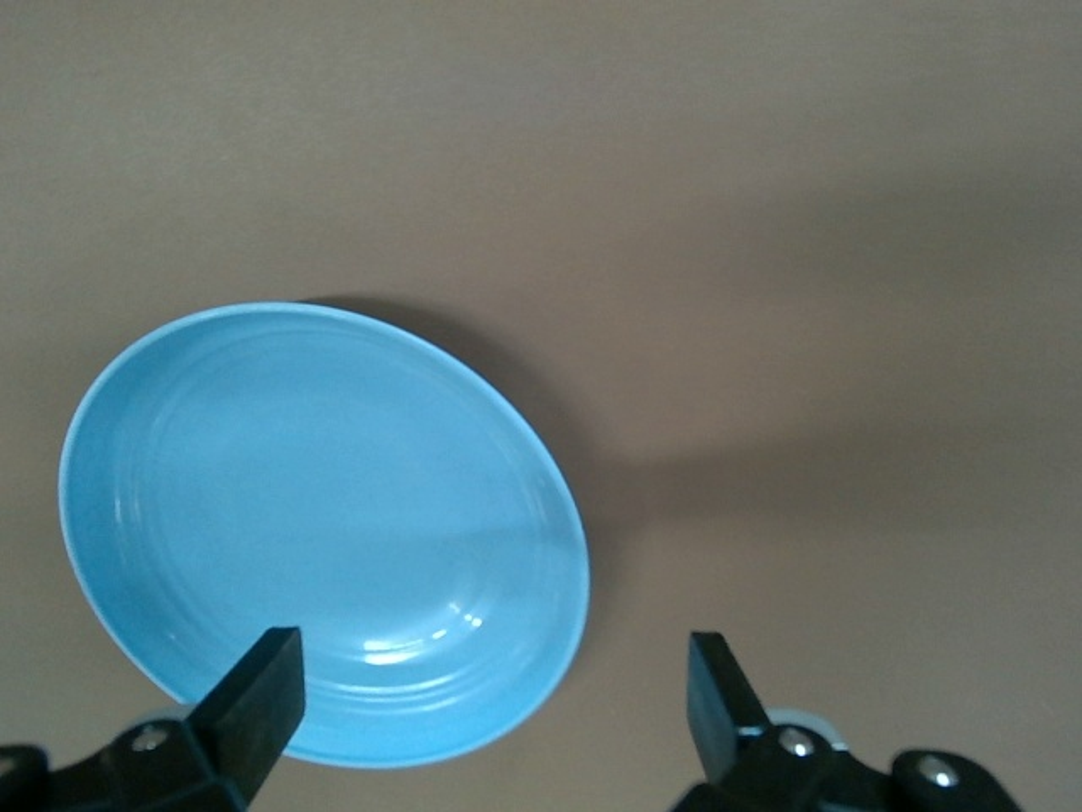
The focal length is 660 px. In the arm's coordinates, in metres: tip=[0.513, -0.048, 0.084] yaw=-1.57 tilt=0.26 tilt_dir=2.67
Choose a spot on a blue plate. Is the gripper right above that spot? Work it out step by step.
Blue plate: pixel (323, 533)
Spot straight below the gripper: (539, 497)
Offset right in the picture ≈ -0.086 m
Offset up in the picture ≈ -0.022 m
Picture right, in the arm's axes = (cos(yaw), sin(yaw)) = (cos(-1.57), sin(-1.57)) = (0.001, -1.000)
Picture up, in the arm's axes = (-sin(yaw), cos(yaw)) = (1.000, 0.001)
Move = offset right × picture right + offset up × picture up = -0.086 × (0.001, -1.000) + (-0.022) × (1.000, 0.001) = (-0.022, 0.086) m
New position = tip + move = (0.513, -0.048) + (-0.022, 0.086) = (0.491, 0.038) m
Distance to move = √((-0.022)² + 0.086²) = 0.089 m
Lined up (within 0.02 m)? 0.089 ≥ 0.02, so no
